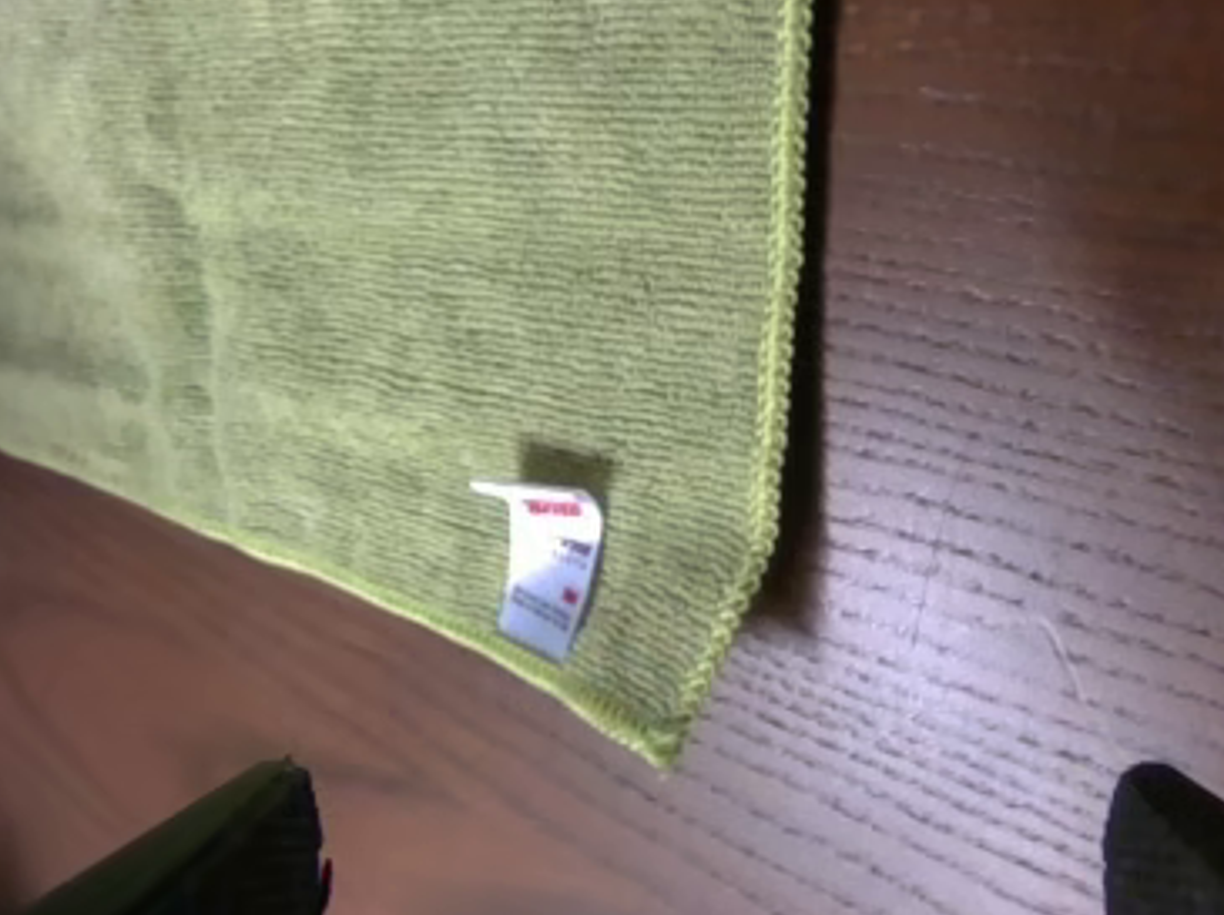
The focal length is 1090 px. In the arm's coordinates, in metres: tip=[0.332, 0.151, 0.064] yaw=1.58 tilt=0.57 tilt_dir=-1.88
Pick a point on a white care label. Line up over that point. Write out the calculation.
White care label: pixel (558, 521)
Spot straight below the gripper: (976, 578)
Gap right in the image ≈ -0.077 m
Gap up in the image ≈ -0.005 m, after correcting for the viewing angle (in raw pixels, the point is above the landing spot)
Image right, in the arm's axes = (cos(yaw), sin(yaw)) = (cos(1.58), sin(1.58)) = (-0.009, 1.000)
Image up, in the arm's axes = (-sin(yaw), cos(yaw)) = (-1.000, -0.009)
Move = gap right × image right + gap up × image up = -0.077 × (-0.009, 1.000) + (-0.005) × (-1.000, -0.009) = (0.006, -0.077) m
New position = tip + move = (0.332, 0.151) + (0.006, -0.077) = (0.338, 0.074) m
Distance to move = √(0.006² + (-0.077)²) = 0.077 m
Already lined up (within 0.02 m)? 0.077 ≥ 0.02, so no
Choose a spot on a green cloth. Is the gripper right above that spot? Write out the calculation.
Green cloth: pixel (326, 118)
Spot straight below the gripper: (976, 578)
Gap right in the image ≈ -0.132 m
Gap up in the image ≈ 0.066 m
Image right, in the arm's axes = (cos(yaw), sin(yaw)) = (cos(1.58), sin(1.58)) = (-0.009, 1.000)
Image up, in the arm's axes = (-sin(yaw), cos(yaw)) = (-1.000, -0.009)
Move = gap right × image right + gap up × image up = -0.132 × (-0.009, 1.000) + 0.066 × (-1.000, -0.009) = (-0.065, -0.133) m
New position = tip + move = (0.332, 0.151) + (-0.065, -0.133) = (0.267, 0.018) m
Distance to move = √((-0.065)² + (-0.133)²) = 0.148 m
Lined up (within 0.02 m)? 0.148 ≥ 0.02, so no
